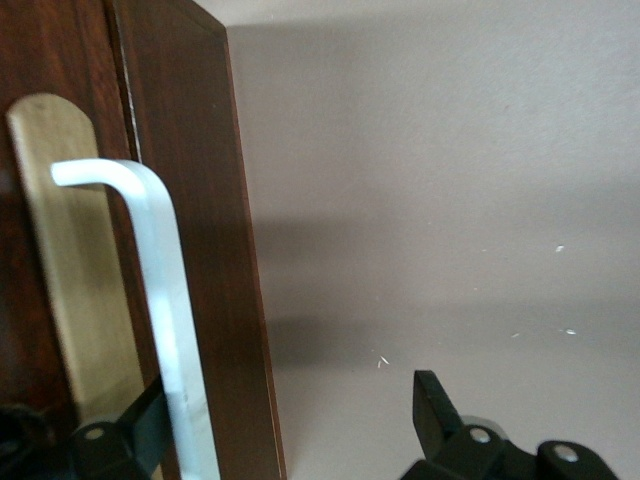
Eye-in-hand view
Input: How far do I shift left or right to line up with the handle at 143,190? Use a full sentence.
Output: To be in line with the handle at 143,190, the fingertips should slide 4.2 cm to the left.
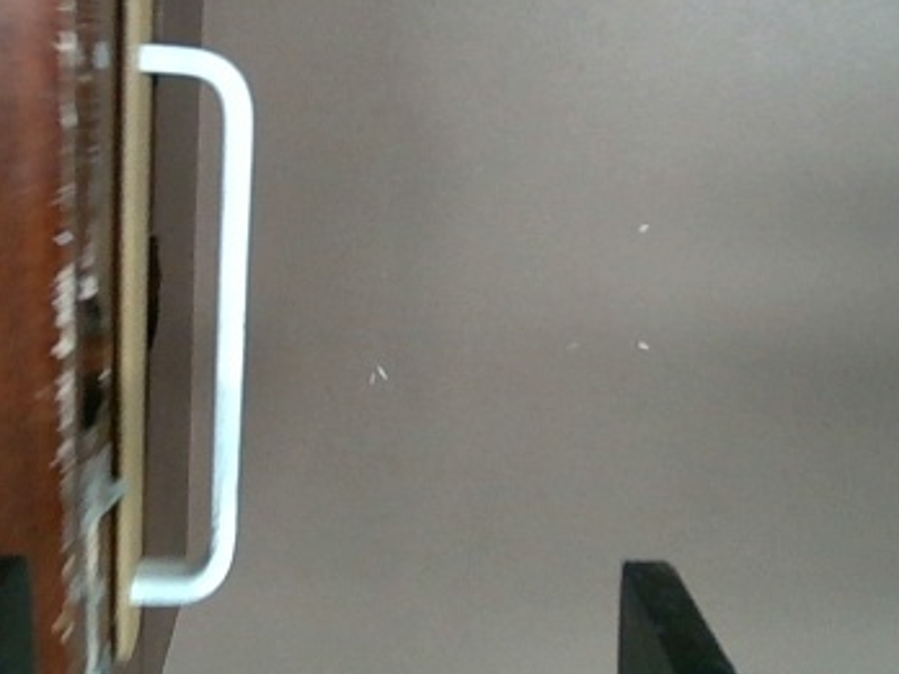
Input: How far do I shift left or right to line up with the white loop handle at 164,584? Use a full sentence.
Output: To be in line with the white loop handle at 164,584, the fingertips should slide 5.7 cm to the left.
